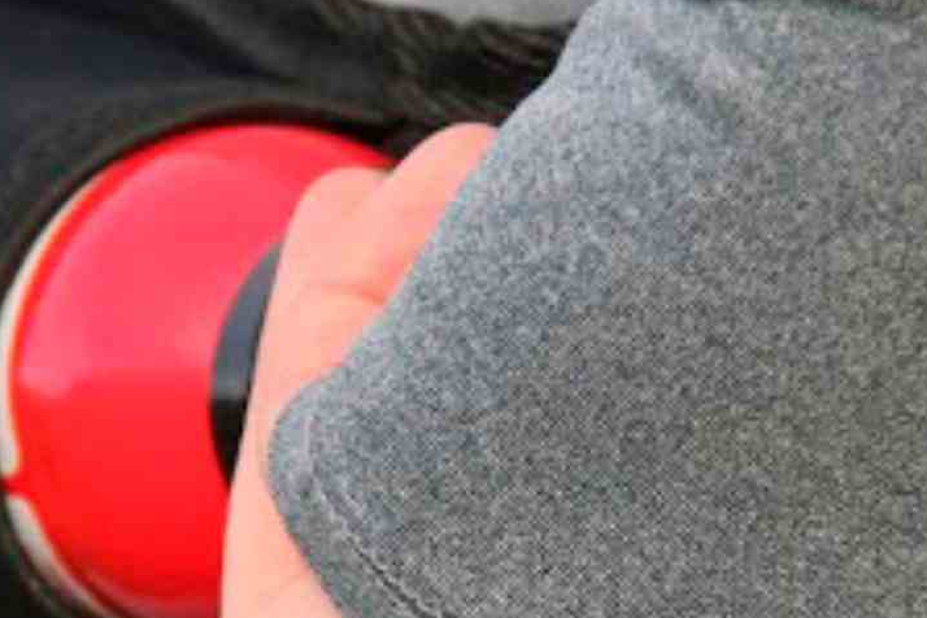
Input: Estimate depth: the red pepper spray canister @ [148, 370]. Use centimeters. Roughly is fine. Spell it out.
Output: fifty-two centimetres
